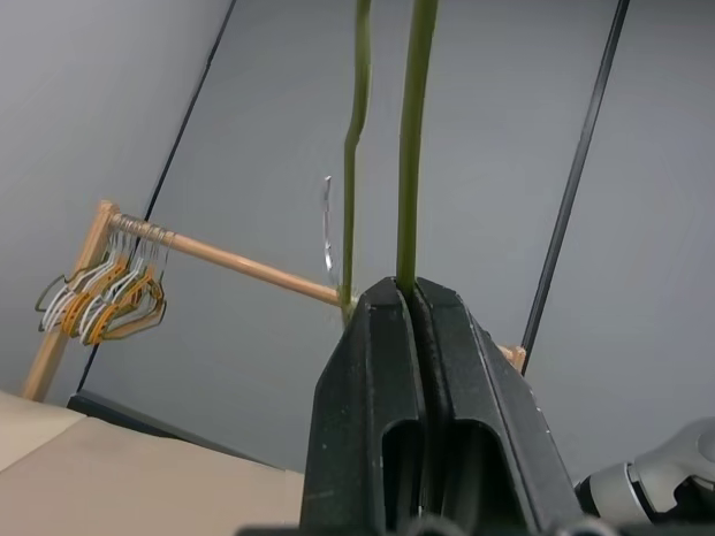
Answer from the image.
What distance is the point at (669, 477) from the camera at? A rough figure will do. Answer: approx. 0.34 meters
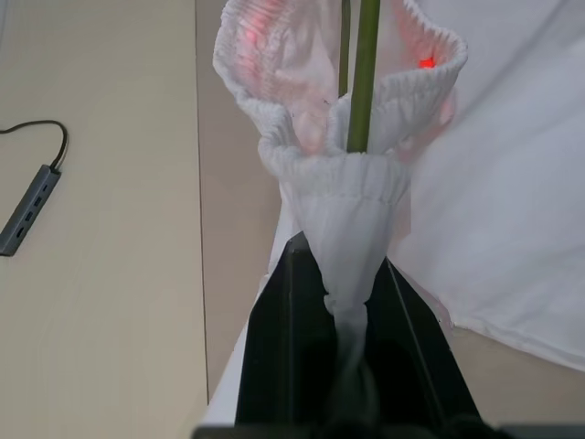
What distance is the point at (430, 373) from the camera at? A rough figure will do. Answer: approx. 0.06 meters
